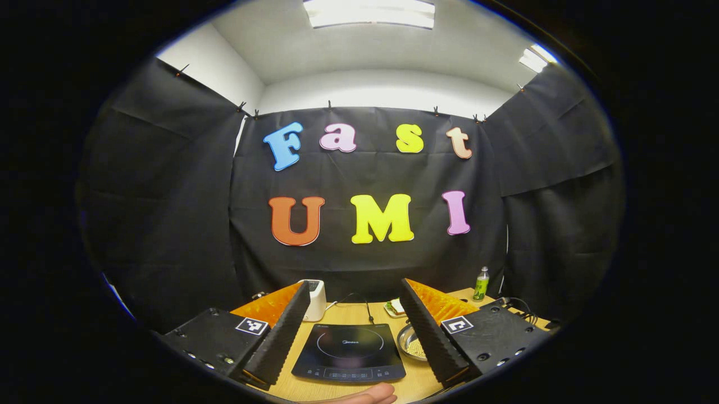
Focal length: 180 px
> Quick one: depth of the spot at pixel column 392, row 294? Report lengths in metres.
0.854 m
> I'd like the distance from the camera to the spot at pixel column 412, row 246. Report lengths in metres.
0.932 m
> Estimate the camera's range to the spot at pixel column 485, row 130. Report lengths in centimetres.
109.1 cm
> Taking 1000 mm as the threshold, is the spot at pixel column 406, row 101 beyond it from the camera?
yes
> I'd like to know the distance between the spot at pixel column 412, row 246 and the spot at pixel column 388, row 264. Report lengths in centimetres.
17.2 cm
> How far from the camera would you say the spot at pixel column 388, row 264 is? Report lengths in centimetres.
89.6 cm
